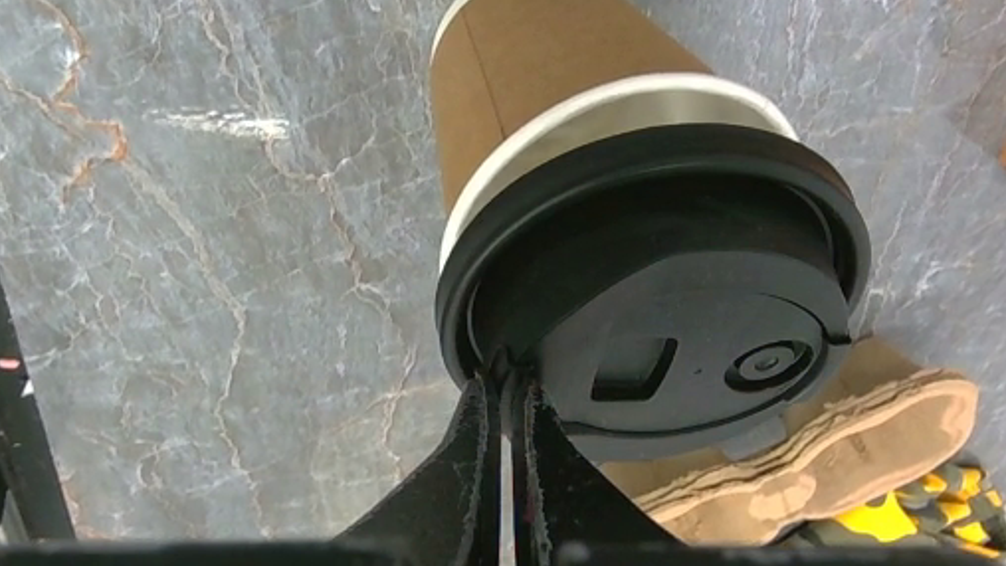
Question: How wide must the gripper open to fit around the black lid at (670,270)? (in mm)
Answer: 85 mm

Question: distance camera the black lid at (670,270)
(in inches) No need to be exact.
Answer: 5 in

